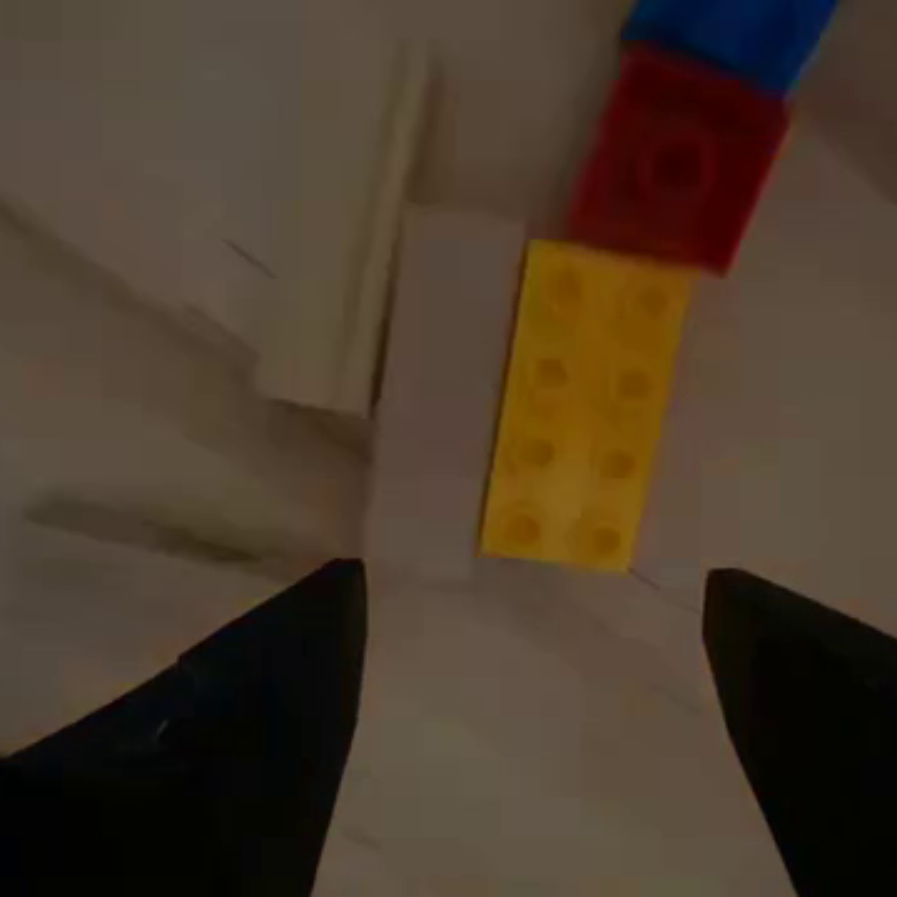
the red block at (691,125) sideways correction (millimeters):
right 29
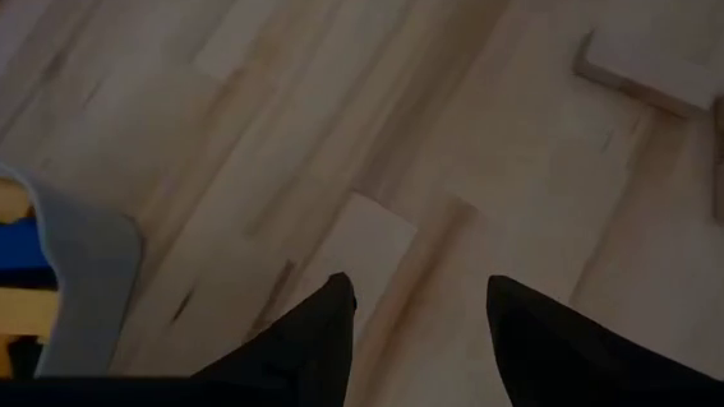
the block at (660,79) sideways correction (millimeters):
right 147
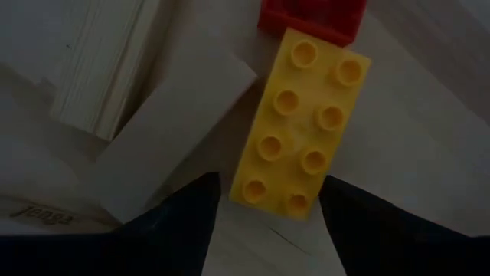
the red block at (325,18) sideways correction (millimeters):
right 15
